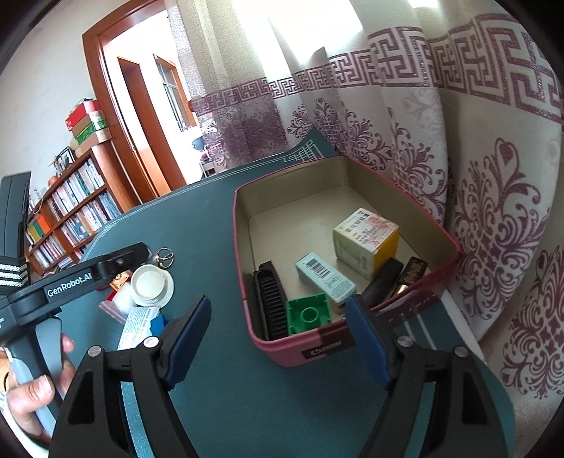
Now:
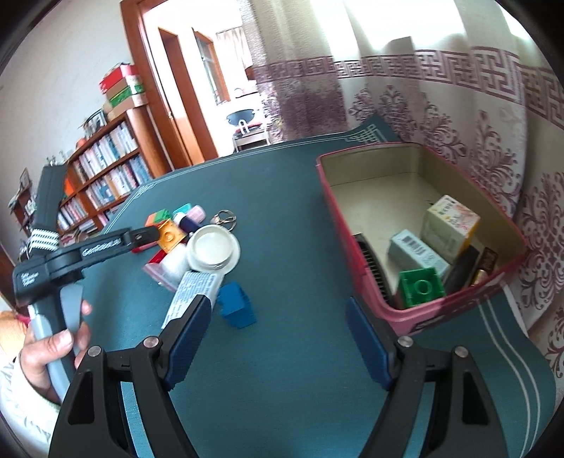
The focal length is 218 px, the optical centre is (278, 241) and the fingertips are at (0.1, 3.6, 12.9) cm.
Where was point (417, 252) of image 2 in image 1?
[320, 275]
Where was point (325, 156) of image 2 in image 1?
[244, 187]
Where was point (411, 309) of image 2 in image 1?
[283, 339]
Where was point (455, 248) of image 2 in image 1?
[368, 265]
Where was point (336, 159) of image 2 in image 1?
[256, 187]
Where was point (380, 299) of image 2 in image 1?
[252, 333]
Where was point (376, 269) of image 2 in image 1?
[278, 296]
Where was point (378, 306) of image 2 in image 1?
[252, 339]
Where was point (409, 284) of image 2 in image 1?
[293, 313]
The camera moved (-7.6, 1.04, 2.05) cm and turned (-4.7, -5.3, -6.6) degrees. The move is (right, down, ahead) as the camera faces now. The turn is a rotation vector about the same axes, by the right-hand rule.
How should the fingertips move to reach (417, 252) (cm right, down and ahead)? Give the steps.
Match in image 1: (320, 275)
Lens distortion: too large to triangulate
Depth: about 17.3 cm
Right of the camera: about 13.0 cm
Down from the camera: about 1.0 cm
From the fingertips = (right, down, depth) - fingertips = (13.0, 1.0, 17.3) - (0.1, 3.6, 12.9) = (12.9, -2.6, 4.4) cm
Between the fingers? no
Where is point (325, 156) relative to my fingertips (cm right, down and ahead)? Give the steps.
Match in image 1: (244, 187)
Lens distortion: too large to triangulate
Depth: about 28.3 cm
Right of the camera: about 6.6 cm
Down from the camera: about -11.8 cm
From the fingertips = (right, down, depth) - fingertips = (6.6, -11.8, 28.3) - (0.1, 3.6, 12.9) = (6.5, -15.4, 15.4) cm
Between the fingers? no
